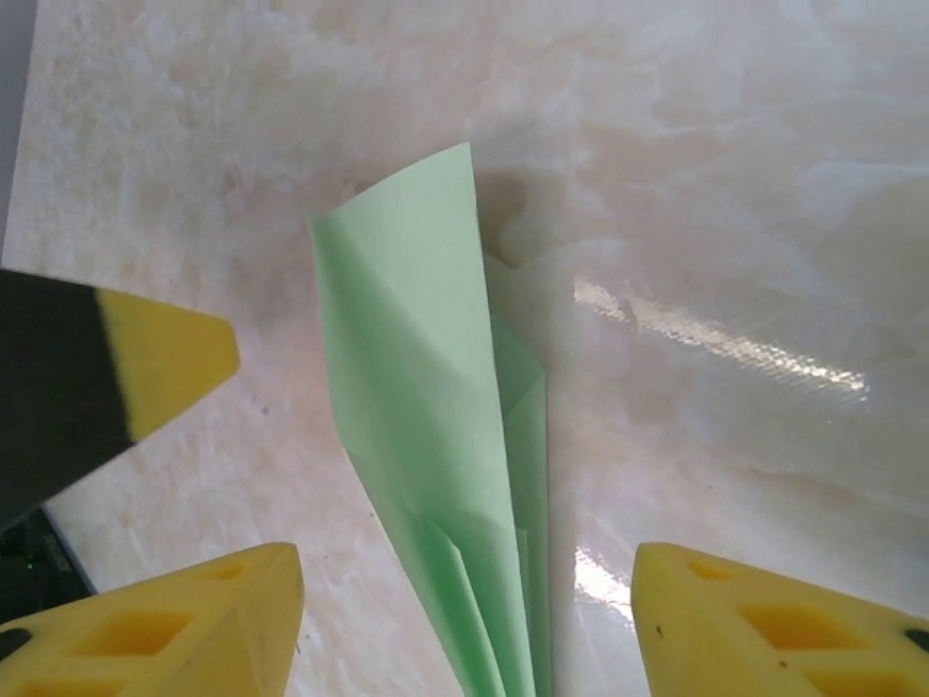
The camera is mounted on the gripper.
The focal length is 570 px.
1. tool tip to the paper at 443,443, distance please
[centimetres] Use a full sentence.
Right now, the paper at 443,443 is 7.9 centimetres from the gripper tips.
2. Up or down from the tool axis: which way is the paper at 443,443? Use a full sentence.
For pointing at the paper at 443,443, the required vertical shift in the gripper's own frame is down.
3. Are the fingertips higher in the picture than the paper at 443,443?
No.
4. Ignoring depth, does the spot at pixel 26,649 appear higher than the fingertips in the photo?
No.
